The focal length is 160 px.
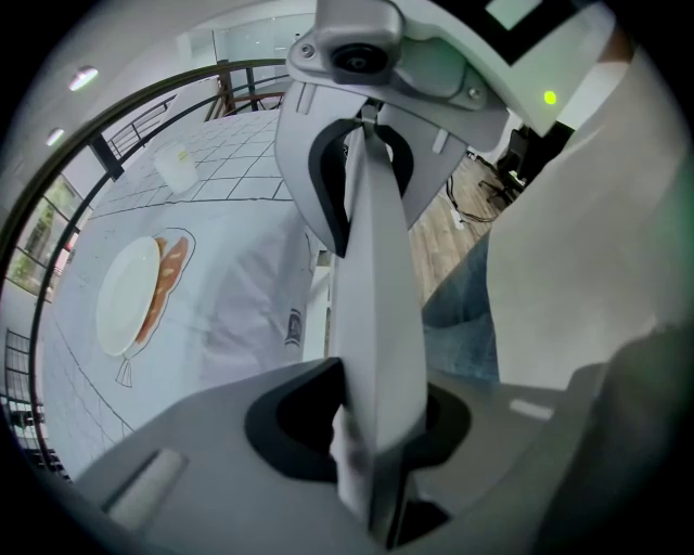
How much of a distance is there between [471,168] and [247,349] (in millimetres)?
3439

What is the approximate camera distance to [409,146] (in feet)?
0.211

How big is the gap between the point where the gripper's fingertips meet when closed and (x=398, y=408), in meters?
0.062

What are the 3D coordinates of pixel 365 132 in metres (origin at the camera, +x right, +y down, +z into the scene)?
(0.013, -0.131, 0.119)

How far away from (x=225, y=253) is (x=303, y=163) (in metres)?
0.127

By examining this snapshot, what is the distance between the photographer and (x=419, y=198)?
86 millimetres

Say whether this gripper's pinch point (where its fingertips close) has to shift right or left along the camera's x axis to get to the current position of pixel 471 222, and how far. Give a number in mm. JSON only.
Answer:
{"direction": "right", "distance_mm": 1171}

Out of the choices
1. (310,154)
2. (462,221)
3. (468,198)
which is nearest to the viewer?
(310,154)

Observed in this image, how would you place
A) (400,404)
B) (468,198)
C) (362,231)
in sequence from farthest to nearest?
(468,198)
(362,231)
(400,404)

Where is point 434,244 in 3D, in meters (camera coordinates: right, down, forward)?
(0.632, -0.252, 1.155)

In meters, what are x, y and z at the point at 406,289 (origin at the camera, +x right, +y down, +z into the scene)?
(0.025, 0.006, 0.073)

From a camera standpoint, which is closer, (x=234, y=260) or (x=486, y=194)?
(x=234, y=260)

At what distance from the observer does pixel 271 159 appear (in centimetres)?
21.8

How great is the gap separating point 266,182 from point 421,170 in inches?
8.17

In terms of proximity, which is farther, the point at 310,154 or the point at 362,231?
the point at 362,231

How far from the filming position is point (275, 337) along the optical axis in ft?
0.432

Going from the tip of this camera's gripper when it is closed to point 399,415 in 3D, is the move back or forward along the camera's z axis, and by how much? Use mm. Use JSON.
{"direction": "back", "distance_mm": 62}

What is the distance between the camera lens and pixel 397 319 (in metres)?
0.065

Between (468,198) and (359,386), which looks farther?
(468,198)

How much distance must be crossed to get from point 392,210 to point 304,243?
0.153m

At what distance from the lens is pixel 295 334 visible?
0.692ft

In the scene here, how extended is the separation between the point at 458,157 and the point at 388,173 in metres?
0.049

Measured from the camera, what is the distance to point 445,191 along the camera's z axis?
1.522 metres

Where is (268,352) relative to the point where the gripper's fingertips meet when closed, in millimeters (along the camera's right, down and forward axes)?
(-73, 6, 4)

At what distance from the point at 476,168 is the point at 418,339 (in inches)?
141.90

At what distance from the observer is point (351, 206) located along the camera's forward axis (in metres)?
0.128

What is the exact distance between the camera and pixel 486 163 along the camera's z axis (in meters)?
2.320
